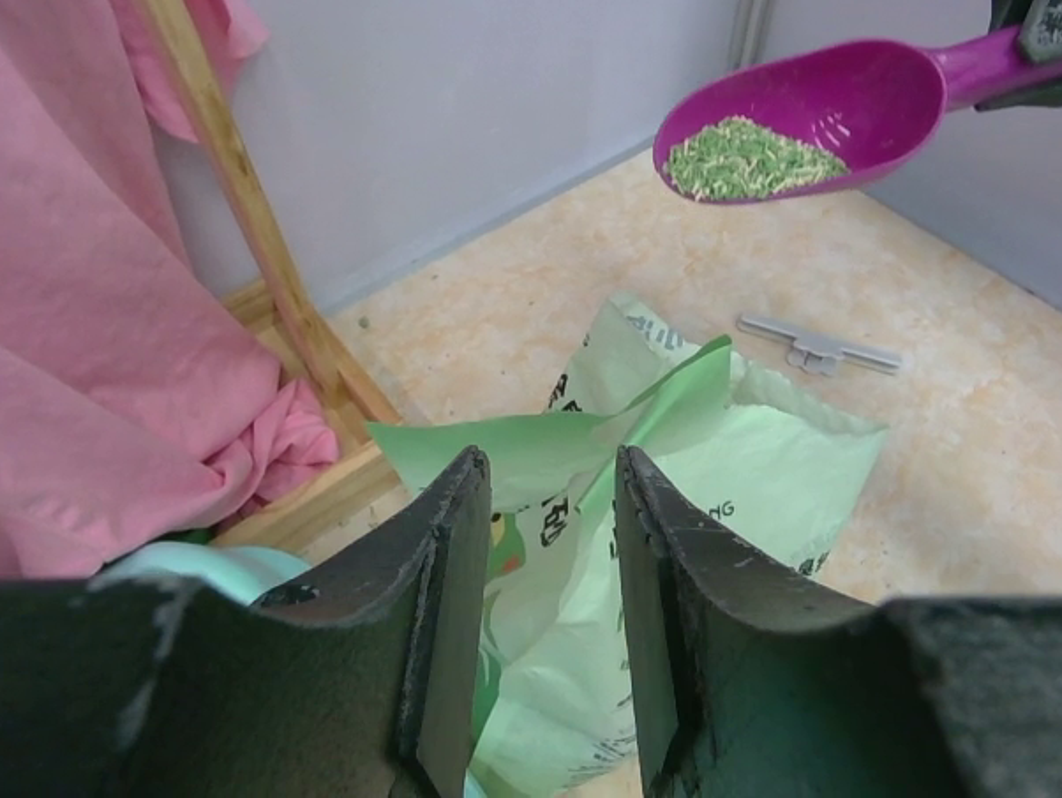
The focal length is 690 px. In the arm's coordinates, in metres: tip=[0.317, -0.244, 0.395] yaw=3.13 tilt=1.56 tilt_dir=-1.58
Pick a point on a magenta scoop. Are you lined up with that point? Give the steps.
Magenta scoop: pixel (867, 101)
Going straight down, the gripper lands at: (570, 717)
Error right in the picture ≈ 0.130 m
Error up in the picture ≈ 0.193 m
Picture right, in the arm's axes = (cos(yaw), sin(yaw)) = (cos(3.13), sin(3.13)) = (-1.000, 0.012)
Picture up, in the arm's axes = (-sin(yaw), cos(yaw)) = (-0.012, -1.000)
Move = error right * picture right + error up * picture up = 0.130 * (-1.000, 0.012) + 0.193 * (-0.012, -1.000) = (-0.132, -0.191) m
New position = tip + move = (0.317, -0.244) + (-0.132, -0.191) = (0.185, -0.435) m
Length of the move = sqrt((-0.132)^2 + (-0.191)^2) = 0.232 m
Lined up (within 0.02 m)? 0.232 >= 0.02, so no
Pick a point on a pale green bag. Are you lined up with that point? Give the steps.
Pale green bag: pixel (777, 463)
Going straight down, the gripper lands at: (570, 717)
Error right in the picture ≈ 0.094 m
Error up in the picture ≈ 0.086 m
Picture right, in the arm's axes = (cos(yaw), sin(yaw)) = (cos(3.13), sin(3.13)) = (-1.000, 0.012)
Picture up, in the arm's axes = (-sin(yaw), cos(yaw)) = (-0.012, -1.000)
Move = error right * picture right + error up * picture up = 0.094 * (-1.000, 0.012) + 0.086 * (-0.012, -1.000) = (-0.095, -0.085) m
New position = tip + move = (0.317, -0.244) + (-0.095, -0.085) = (0.222, -0.329) m
Length of the move = sqrt((-0.095)^2 + (-0.085)^2) = 0.127 m
Lined up (within 0.02 m)? 0.127 >= 0.02, so no
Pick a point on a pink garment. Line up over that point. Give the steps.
Pink garment: pixel (71, 488)
Going straight down, the gripper lands at: (570, 717)
Error right in the picture ≈ -0.239 m
Error up in the picture ≈ 0.085 m
Picture right, in the arm's axes = (cos(yaw), sin(yaw)) = (cos(3.13), sin(3.13)) = (-1.000, 0.012)
Picture up, in the arm's axes = (-sin(yaw), cos(yaw)) = (-0.012, -1.000)
Move = error right * picture right + error up * picture up = -0.239 * (-1.000, 0.012) + 0.085 * (-0.012, -1.000) = (0.238, -0.088) m
New position = tip + move = (0.317, -0.244) + (0.238, -0.088) = (0.555, -0.332) m
Length of the move = sqrt(0.238^2 + (-0.088)^2) = 0.254 m
Lined up already (within 0.02 m)? 0.254 >= 0.02, so no
